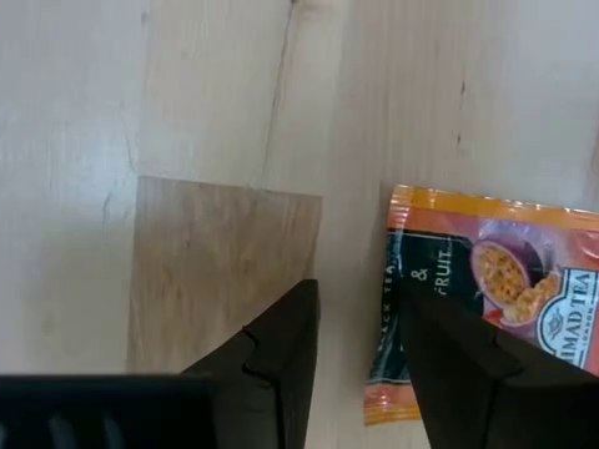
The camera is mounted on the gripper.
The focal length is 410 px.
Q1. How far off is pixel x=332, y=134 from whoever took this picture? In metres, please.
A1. ~0.099 meters.

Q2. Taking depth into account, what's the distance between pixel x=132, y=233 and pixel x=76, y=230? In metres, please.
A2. ~0.013 meters.

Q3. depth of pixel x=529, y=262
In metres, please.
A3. ~0.108 meters.

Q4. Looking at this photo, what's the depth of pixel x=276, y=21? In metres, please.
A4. ~0.094 meters.

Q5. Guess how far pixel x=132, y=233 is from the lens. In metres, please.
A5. ~0.099 meters.

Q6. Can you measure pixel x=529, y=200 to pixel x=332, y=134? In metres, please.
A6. ~0.057 meters.

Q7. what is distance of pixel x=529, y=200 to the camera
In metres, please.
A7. ~0.106 meters.

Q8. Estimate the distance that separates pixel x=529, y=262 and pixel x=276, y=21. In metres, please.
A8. ~0.091 meters.

